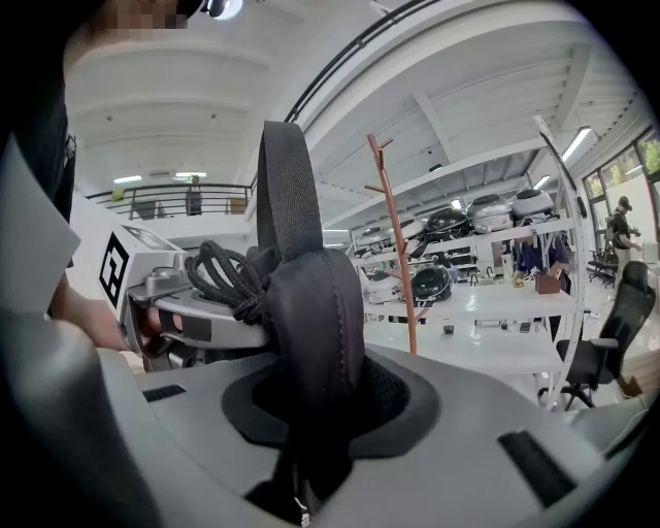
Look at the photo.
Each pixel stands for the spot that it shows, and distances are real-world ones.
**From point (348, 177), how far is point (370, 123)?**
around 1.35 m

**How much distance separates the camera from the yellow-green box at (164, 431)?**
can't see any yellow-green box

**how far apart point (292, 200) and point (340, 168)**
around 2.95 m

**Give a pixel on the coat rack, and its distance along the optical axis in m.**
(400, 248), 0.69 m

